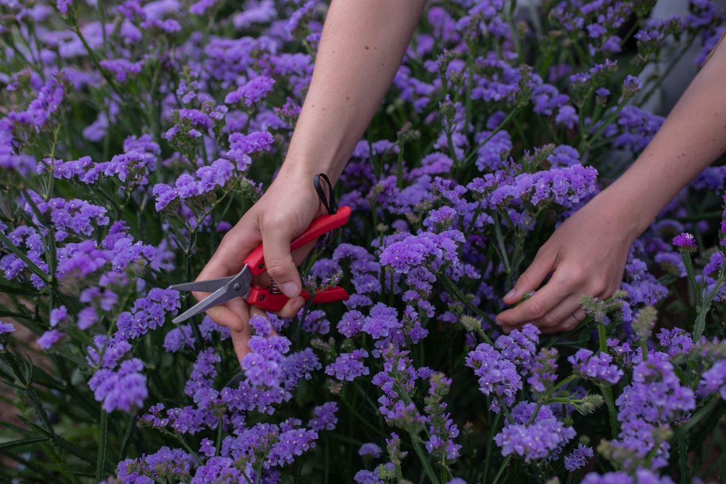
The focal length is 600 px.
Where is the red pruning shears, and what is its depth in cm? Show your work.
Position in the image: (259, 267)
Opposite edges: (175, 323), (349, 215)
Span in pixels = sqrt((349 - 175)**2 + (323 - 215)**2) = 205 px
Real span ~ 17.9 cm
Depth = focal length * real span / span in pixels = 600 * 17.9 / 205 = 52.4 cm
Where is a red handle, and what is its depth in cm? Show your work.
Position in the image: (301, 240)
Opposite edges: (249, 269), (350, 209)
Span in pixels = sqrt((350 - 249)**2 + (269 - 209)**2) = 117 px
Real span ~ 10.6 cm
Depth = focal length * real span / span in pixels = 600 * 10.6 / 117 = 54.4 cm
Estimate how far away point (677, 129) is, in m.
0.589
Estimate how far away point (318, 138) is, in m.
0.548
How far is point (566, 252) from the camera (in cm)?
55.3
